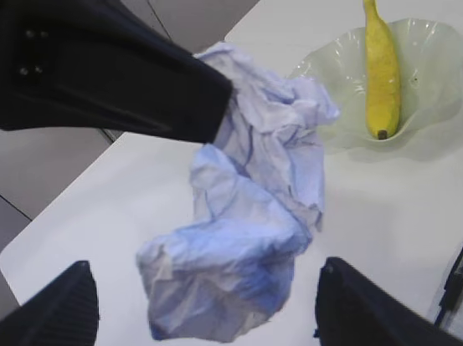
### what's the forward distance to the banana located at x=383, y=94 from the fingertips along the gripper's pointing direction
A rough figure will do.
Around 38 centimetres forward.

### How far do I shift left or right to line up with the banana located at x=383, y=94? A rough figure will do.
My estimate is 22 centimetres right.

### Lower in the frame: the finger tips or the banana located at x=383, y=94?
The finger tips are lower in the frame.

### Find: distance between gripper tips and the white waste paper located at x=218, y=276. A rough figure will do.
I estimate 2 centimetres.

